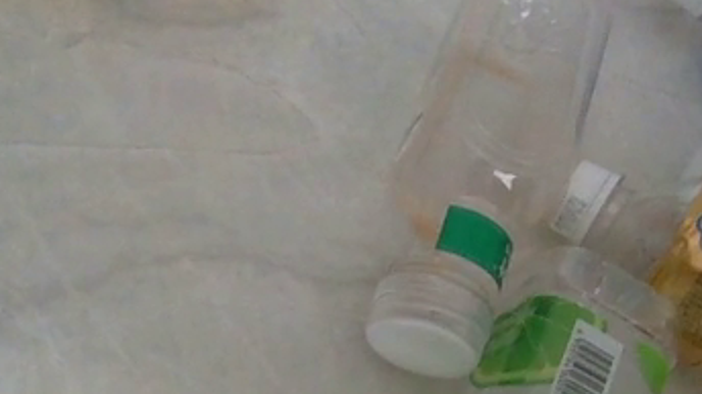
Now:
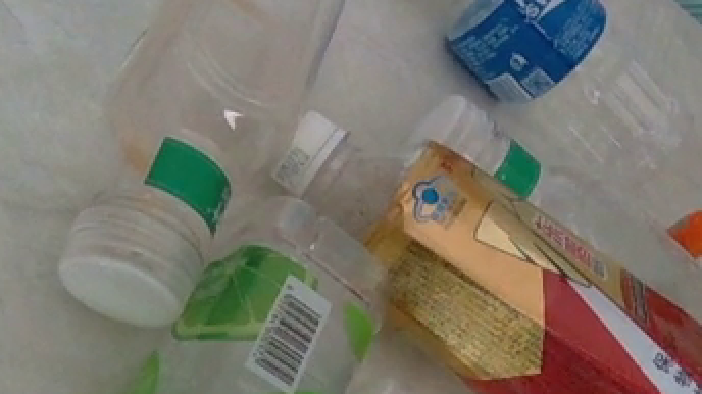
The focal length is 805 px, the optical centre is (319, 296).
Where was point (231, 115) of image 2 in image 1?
[507, 177]
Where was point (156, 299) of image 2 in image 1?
[454, 351]
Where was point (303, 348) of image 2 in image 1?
[599, 388]
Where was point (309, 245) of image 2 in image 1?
[594, 290]
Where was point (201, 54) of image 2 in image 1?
[474, 126]
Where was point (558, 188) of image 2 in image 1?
out of view
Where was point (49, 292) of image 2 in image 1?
[357, 353]
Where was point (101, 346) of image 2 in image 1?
out of view
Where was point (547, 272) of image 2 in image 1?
out of view
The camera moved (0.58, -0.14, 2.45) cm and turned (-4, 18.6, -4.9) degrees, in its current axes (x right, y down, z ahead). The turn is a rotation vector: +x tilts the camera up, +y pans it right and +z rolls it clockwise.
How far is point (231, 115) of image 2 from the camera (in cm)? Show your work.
In image 1: (507, 177)
Lens distortion: small
Without the rotation = (507, 177) rotated by (4, -18.6, 4.9) degrees = (255, 127)
Parallax in x = 255 - 231 = 24 px
Pixels from centre = 255 - 319 = -64 px
Depth = (focal length · move right - pixels from centre · move ahead) / parallax = (805 · 0.58 - (-64) · 2.45) / 24 = (466.9 - (-156.8)) / 24 = 623.7 / 24 = 26.0 cm
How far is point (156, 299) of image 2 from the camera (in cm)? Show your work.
In image 1: (454, 351)
Lens distortion: small
Without the rotation = (454, 351) rotated by (4, -18.6, 4.9) degrees = (188, 294)
Parallax in x = 188 - 156 = 32 px
Pixels from centre = 188 - 319 = -131 px
Depth = (focal length · move right - pixels from centre · move ahead) / parallax = (805 · 0.58 - (-131) · 2.45) / 32 = (466.9 - (-320.95)) / 32 = 787.85 / 32 = 24.6 cm
